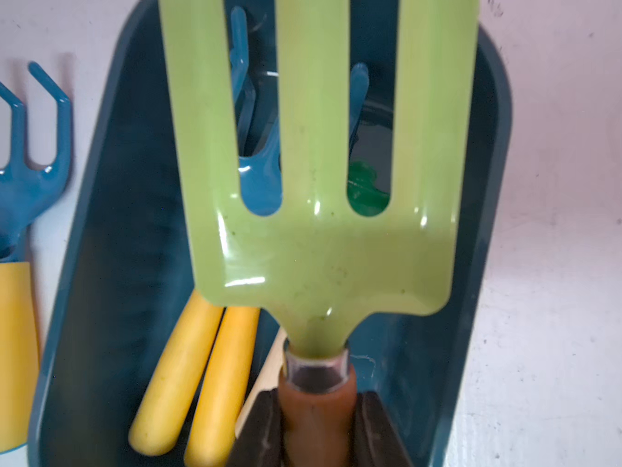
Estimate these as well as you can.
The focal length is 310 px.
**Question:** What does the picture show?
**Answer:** A light green garden hand fork is held by your gripper above a dark blue-green bin with other tools in it, on a pale surface.

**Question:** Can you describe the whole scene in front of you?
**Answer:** Your gripper is at the bottom of the view, holding a light green pronged hand tool by its brown handle over a dark teal bin. Inside the bin are more tools, with yellow and pale handles and blue and green parts showing. Another blue tool with a yellow handle lies to the left of the bin on a whitish, slightly marked surface.

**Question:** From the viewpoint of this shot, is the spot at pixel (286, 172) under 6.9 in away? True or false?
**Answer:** True.

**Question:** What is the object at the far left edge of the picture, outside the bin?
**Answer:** A blue hand rake with a yellow handle

